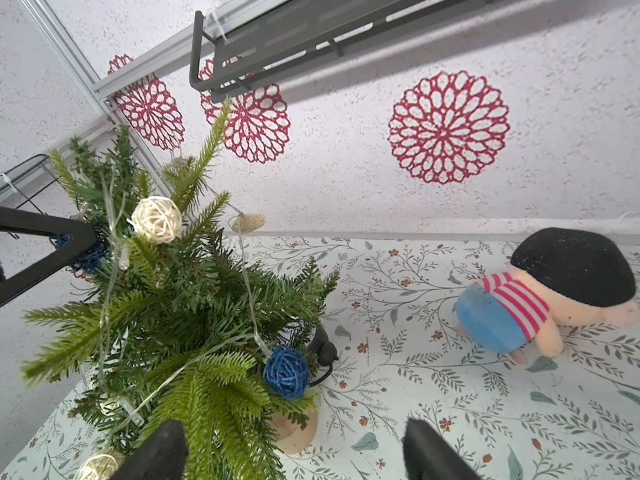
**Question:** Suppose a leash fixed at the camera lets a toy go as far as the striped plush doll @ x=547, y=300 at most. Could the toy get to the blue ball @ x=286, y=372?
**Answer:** yes

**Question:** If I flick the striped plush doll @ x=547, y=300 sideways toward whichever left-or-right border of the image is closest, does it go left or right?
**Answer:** right

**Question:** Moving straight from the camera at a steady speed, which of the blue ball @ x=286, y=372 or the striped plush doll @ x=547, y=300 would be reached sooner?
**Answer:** the blue ball

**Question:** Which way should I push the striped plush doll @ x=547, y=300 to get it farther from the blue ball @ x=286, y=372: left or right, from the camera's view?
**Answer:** right

